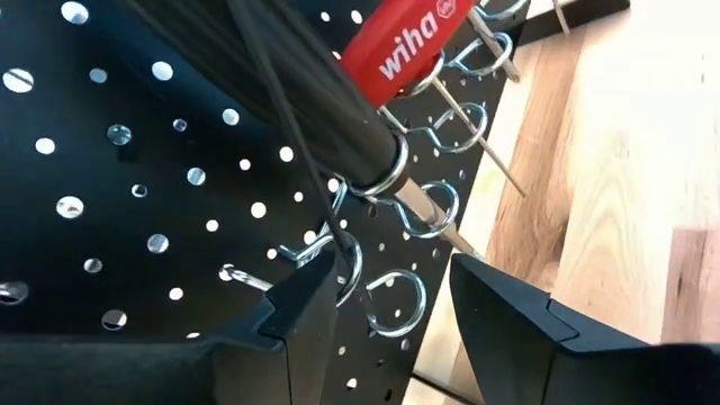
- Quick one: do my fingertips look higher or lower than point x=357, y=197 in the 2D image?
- The fingertips are lower in the 2D image.
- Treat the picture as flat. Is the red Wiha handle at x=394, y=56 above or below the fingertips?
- The red Wiha handle at x=394, y=56 appears above the fingertips in the picture.
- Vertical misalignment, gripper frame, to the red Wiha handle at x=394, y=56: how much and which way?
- It's 6.1 centimetres up.
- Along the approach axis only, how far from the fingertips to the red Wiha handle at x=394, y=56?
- 3.7 centimetres from the fingertips.
